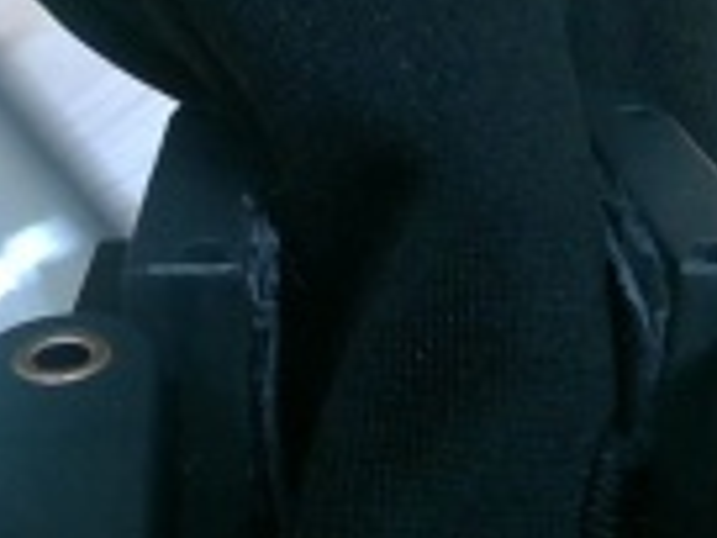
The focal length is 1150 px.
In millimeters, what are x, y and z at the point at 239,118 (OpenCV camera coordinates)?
(-10, -13, 96)

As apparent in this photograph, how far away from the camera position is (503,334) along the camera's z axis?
0.277ft

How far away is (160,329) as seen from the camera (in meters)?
0.08

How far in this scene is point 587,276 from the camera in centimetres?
8.6

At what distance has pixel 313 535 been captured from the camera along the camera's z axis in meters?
0.09

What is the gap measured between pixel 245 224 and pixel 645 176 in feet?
0.11

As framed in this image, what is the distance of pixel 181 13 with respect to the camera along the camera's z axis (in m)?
0.09

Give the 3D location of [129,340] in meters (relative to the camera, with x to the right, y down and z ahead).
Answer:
(-0.016, 0.005, 0.078)

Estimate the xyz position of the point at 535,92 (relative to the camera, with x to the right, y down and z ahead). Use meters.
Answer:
(0.014, -0.014, 0.089)

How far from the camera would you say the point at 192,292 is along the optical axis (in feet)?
0.27

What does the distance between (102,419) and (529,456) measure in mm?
32

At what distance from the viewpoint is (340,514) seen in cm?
8.5

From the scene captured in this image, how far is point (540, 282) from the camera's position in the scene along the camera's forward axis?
0.279 feet

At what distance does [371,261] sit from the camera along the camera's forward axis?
88mm

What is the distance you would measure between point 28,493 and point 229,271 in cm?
2.4
